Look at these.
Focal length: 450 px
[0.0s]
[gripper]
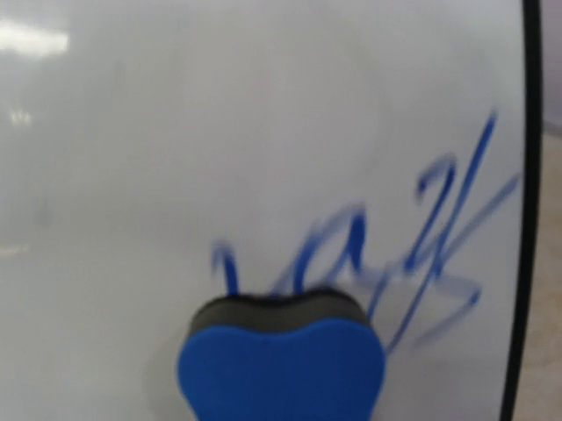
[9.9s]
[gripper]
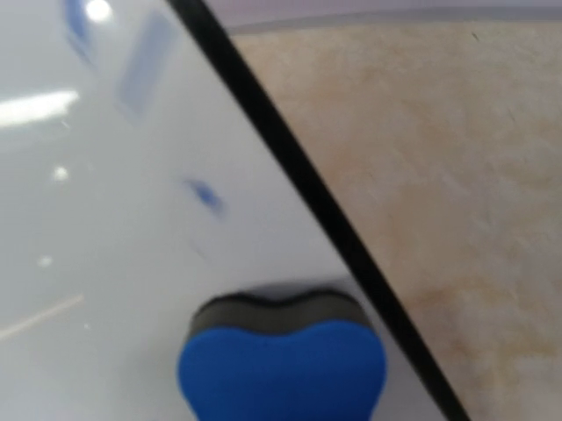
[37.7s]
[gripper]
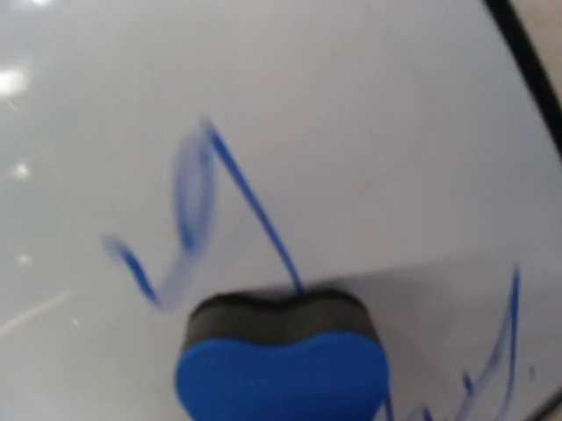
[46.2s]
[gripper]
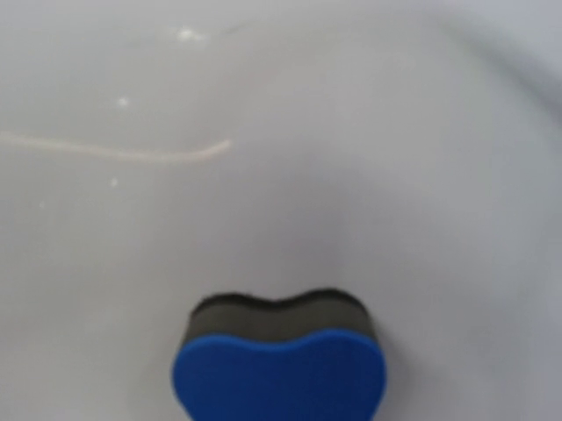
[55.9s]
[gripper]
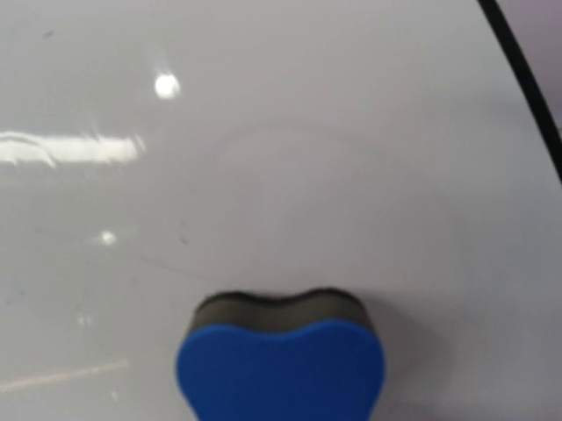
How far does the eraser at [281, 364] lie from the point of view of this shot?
83 millimetres from the camera.
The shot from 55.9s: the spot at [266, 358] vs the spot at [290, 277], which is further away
The spot at [290, 277], by depth.
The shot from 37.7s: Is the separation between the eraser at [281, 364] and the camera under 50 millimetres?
no
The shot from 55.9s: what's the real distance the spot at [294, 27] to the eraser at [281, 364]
73 millimetres
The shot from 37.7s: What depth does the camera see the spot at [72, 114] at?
I'd say 79 millimetres.
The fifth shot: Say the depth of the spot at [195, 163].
Maybe 102 millimetres.
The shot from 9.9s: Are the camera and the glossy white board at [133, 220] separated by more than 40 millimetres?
yes
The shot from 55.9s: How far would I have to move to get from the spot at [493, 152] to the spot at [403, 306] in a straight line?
approx 43 millimetres
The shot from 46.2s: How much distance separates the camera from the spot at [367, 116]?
Its depth is about 87 millimetres.
